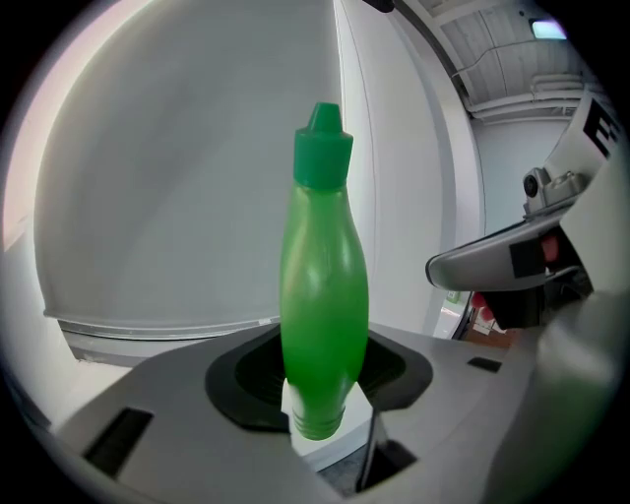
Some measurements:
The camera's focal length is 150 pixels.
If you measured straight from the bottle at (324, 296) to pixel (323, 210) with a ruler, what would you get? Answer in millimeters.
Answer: Just about 38mm.
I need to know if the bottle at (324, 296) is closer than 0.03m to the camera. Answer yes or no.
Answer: no
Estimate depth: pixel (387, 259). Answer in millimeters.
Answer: It's about 241mm away.
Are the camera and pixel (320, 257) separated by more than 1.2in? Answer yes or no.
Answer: yes
